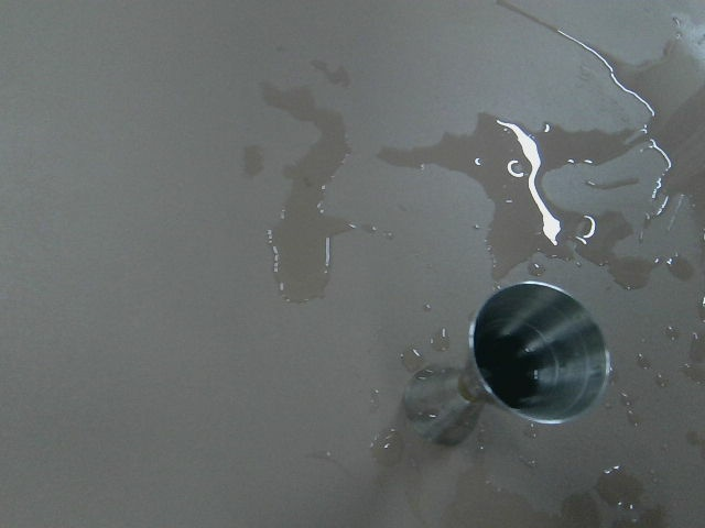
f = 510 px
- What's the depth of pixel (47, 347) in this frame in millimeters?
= 260
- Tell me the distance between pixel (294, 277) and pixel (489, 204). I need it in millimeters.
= 134
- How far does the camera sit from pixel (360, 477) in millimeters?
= 255
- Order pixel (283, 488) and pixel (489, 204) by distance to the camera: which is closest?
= pixel (283, 488)
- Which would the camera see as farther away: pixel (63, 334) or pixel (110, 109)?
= pixel (110, 109)
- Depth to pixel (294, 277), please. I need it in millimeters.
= 292
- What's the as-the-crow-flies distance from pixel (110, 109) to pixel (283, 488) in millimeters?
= 249
